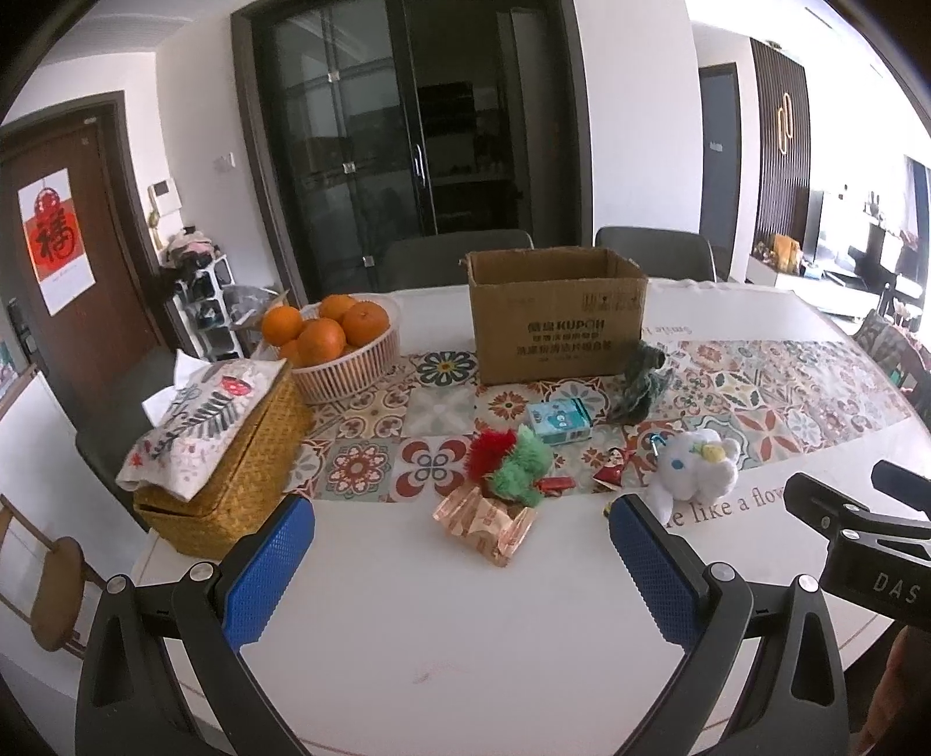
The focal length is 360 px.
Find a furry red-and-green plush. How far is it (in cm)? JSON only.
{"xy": [509, 463], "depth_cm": 32.5}
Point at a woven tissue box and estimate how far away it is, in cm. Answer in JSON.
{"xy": [240, 494], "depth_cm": 30.8}
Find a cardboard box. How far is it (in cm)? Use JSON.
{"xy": [560, 310], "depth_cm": 42.8}
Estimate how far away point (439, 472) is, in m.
0.400
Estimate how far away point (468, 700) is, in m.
0.206
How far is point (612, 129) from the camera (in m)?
1.139
